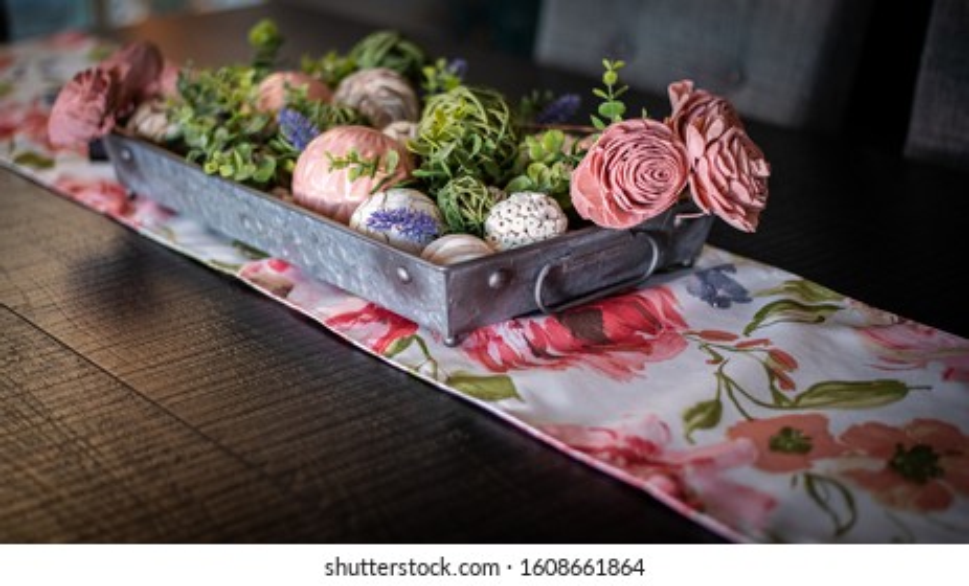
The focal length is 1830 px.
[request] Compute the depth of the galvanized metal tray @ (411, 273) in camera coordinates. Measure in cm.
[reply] 108.2
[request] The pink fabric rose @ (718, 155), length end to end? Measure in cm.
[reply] 9.9
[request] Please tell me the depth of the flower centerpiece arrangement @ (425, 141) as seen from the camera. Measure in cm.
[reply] 116.4
